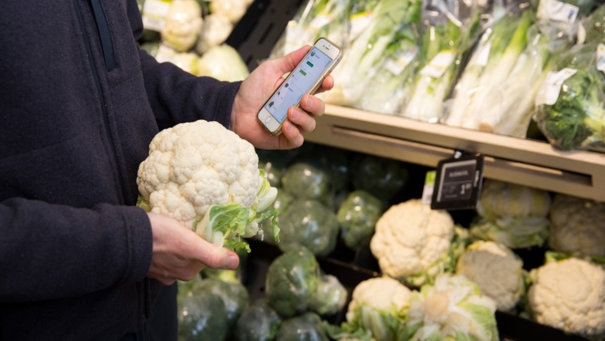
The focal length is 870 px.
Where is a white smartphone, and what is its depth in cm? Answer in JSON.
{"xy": [300, 83], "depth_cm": 112.5}
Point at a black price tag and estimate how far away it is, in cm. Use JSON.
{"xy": [458, 182], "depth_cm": 134.0}
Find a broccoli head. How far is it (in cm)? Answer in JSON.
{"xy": [292, 282], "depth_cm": 146.4}
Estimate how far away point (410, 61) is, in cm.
153.9
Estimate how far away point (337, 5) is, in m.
1.628
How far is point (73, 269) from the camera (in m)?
0.900
